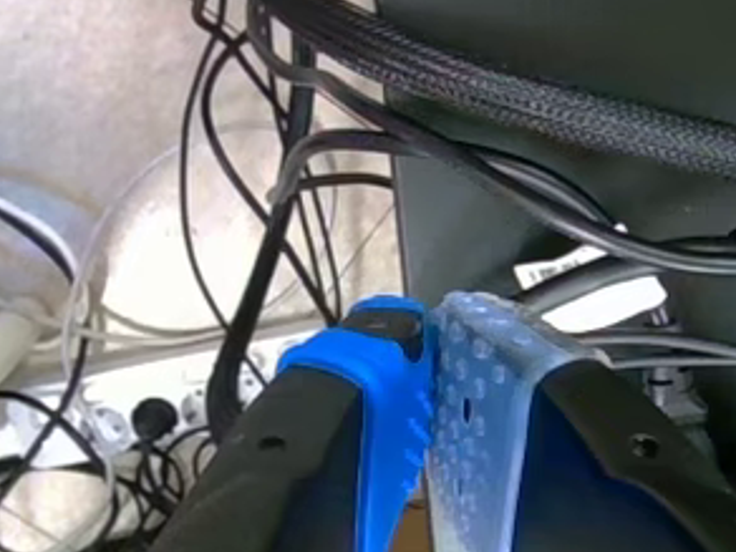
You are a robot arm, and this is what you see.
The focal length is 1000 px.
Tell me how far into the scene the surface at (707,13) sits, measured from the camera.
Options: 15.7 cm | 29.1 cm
29.1 cm
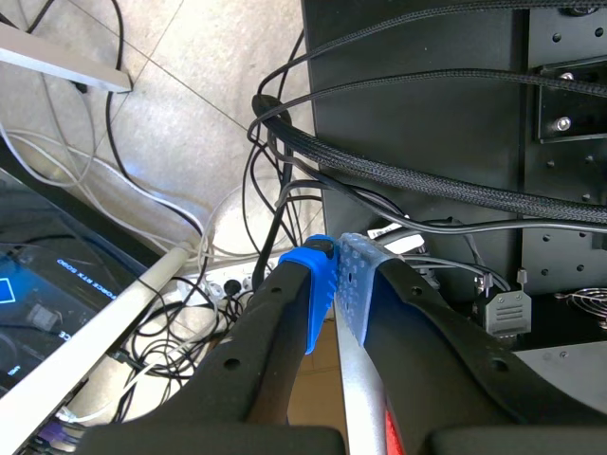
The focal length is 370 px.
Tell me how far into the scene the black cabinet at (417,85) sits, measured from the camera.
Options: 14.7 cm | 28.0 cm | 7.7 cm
28.0 cm
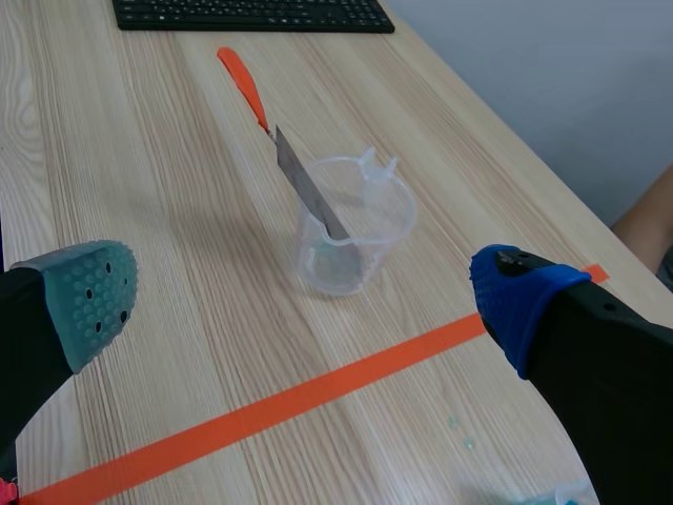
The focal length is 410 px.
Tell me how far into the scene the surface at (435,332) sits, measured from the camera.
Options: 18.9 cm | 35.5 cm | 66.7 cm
35.5 cm
